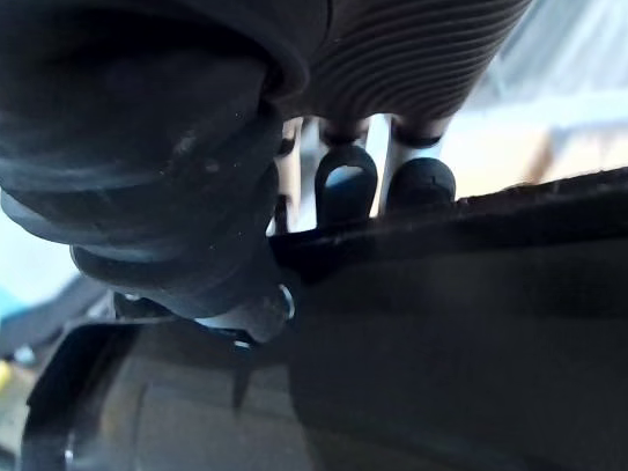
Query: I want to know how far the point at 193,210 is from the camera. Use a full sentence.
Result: In this image, the depth of the point at 193,210 is roughly 2.4 inches.
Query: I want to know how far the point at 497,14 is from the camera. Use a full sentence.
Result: In this image, the depth of the point at 497,14 is roughly 2.7 inches.
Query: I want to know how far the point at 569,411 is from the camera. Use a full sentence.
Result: In this image, the depth of the point at 569,411 is roughly 3.6 inches.
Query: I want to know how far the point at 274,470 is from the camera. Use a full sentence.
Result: In this image, the depth of the point at 274,470 is roughly 4.7 inches.
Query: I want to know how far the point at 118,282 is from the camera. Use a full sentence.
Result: In this image, the depth of the point at 118,282 is roughly 2.7 inches.
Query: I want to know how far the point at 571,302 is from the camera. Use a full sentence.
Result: In this image, the depth of the point at 571,302 is roughly 3.9 inches.
